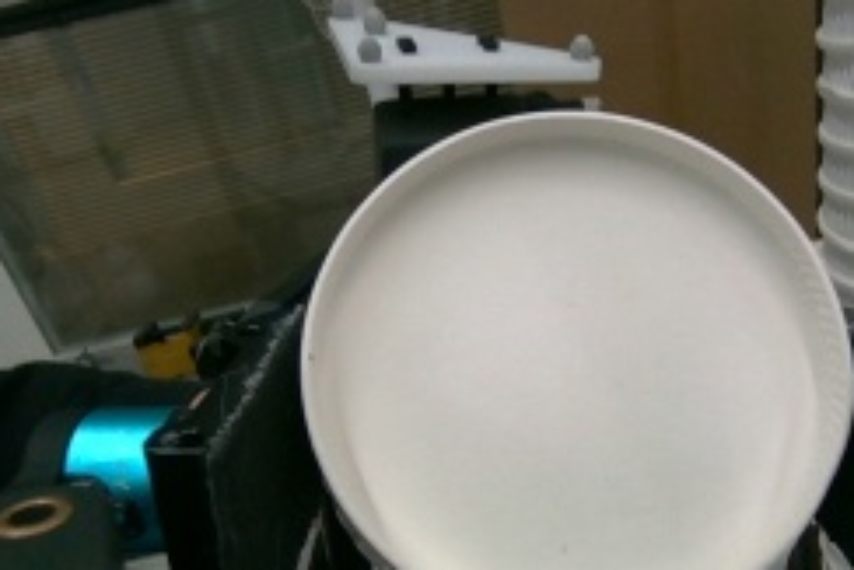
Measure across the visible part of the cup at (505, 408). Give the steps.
Physical size ≈ 6.3 cm
Opposite edges: (334, 494), (813, 255)
Size in pixels = sqrt((813 - 334)^2 + (494 - 255)^2) = 535 px
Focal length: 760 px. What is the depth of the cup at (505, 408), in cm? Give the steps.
Distance = focal length * physical size / size in pixels = 760 * 6.3 / 535 = 8.9 cm
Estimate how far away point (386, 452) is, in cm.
8.7
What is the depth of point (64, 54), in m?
2.127
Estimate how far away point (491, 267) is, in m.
0.091
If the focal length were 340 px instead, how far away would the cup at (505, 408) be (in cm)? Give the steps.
Distance = focal length * physical size / size in pixels = 340 * 6.3 / 535 = 4.0 cm
